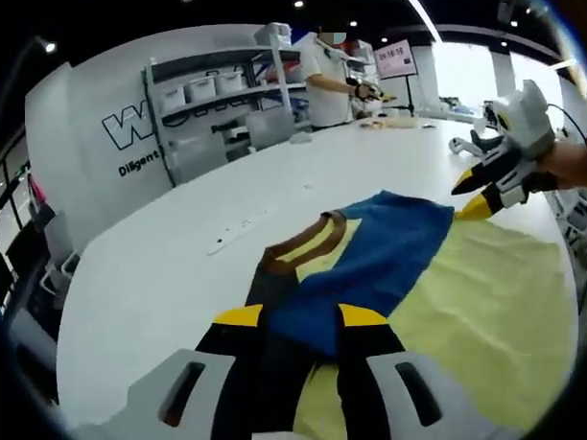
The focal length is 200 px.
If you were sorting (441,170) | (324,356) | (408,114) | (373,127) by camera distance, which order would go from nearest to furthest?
1. (324,356)
2. (441,170)
3. (373,127)
4. (408,114)

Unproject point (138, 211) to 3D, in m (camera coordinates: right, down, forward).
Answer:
(-0.617, -0.032, 0.638)

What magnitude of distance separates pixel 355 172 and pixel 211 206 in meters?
0.370

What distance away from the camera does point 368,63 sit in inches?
124.14

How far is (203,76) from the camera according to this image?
1.939m

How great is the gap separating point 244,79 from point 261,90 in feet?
2.499

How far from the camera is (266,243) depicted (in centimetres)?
30.2

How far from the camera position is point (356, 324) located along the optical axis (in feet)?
0.270

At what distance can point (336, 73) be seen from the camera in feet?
3.699

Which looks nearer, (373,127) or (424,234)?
(424,234)

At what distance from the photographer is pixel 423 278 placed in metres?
0.182

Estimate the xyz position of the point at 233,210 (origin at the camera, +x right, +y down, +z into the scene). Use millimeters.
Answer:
(-131, -21, 432)

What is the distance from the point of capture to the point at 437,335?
124mm

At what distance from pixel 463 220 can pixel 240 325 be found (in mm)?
328

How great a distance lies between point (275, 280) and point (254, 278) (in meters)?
0.026

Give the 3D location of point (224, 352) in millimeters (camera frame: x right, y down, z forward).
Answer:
(-28, 53, 65)

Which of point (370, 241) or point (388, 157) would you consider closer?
point (370, 241)

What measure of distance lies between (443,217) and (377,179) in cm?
19.9

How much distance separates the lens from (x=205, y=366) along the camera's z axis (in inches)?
2.12

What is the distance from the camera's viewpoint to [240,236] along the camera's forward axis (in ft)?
1.102

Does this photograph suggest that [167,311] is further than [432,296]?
Yes

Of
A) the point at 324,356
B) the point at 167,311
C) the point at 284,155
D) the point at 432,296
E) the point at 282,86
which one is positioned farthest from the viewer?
the point at 282,86

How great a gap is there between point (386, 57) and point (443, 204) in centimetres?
209.5
